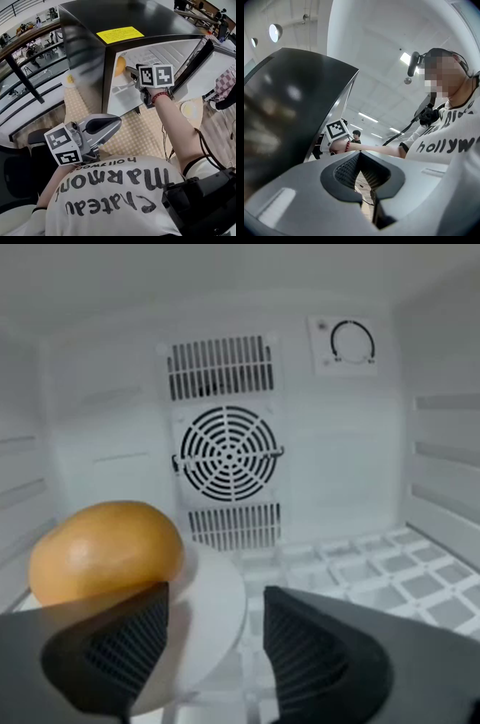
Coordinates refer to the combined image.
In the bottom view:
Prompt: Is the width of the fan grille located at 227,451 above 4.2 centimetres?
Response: yes

